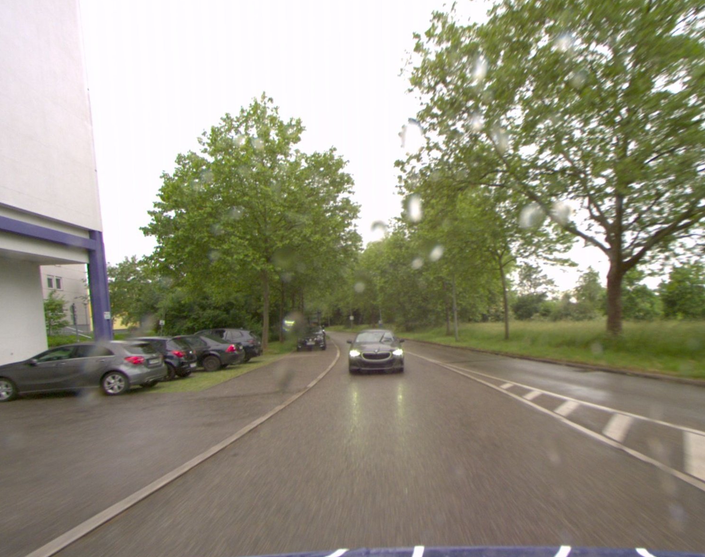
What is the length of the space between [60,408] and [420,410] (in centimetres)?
882

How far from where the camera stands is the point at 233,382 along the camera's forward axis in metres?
14.4

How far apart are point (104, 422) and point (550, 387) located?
9.94 metres

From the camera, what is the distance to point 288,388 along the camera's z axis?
12.2 meters

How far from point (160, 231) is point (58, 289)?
2675 centimetres

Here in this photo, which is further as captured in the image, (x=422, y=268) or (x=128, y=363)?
(x=422, y=268)

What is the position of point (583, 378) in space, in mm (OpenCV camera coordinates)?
(6512, 2761, 11032)

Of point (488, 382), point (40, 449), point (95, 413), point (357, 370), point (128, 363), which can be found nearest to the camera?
point (40, 449)

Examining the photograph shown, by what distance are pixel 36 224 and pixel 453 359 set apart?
53.8ft

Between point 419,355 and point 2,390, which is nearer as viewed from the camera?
point 2,390

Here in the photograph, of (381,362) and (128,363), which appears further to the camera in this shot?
(381,362)

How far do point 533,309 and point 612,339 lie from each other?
64.9 metres

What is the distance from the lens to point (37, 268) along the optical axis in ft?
64.6

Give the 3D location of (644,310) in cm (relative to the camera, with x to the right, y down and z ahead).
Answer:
(3416, 346, 4564)

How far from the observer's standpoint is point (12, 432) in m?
8.97

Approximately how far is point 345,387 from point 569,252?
19023mm

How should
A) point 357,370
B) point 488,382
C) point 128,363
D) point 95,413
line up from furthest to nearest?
point 357,370
point 128,363
point 488,382
point 95,413

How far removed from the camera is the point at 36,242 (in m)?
16.9

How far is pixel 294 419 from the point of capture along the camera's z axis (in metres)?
8.33

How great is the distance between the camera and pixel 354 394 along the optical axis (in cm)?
1105

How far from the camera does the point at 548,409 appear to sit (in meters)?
7.55

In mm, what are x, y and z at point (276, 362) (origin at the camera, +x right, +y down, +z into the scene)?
(-3329, 4016, 20954)

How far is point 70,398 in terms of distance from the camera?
1305cm
